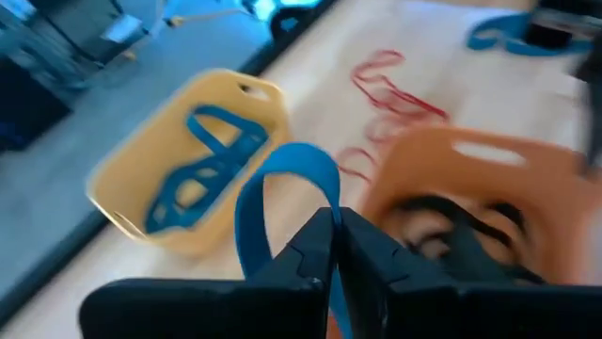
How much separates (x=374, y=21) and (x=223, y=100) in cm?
28.3

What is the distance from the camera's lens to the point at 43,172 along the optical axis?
1.929m

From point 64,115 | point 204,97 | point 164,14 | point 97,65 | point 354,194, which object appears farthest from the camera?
point 164,14

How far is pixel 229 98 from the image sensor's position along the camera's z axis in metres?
0.386

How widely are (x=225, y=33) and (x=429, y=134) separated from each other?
2.537 metres

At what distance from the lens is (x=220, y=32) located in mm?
2453

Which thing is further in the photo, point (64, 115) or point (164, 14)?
point (164, 14)

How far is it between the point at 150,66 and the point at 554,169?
272.7 cm

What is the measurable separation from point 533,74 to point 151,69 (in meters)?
2.591

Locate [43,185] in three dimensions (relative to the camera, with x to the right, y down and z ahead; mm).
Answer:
(-1604, 76, 1858)

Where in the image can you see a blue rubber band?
[283,188]

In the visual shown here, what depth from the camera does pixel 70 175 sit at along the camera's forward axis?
1850 millimetres

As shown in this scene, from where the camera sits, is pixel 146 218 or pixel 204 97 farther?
pixel 204 97

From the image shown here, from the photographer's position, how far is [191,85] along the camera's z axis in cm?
36.9

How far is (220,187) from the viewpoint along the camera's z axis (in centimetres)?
34.2

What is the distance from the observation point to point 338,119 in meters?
0.384

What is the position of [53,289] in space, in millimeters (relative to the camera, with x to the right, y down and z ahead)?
(-283, 132, 341)

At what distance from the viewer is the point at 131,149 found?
33.5 centimetres
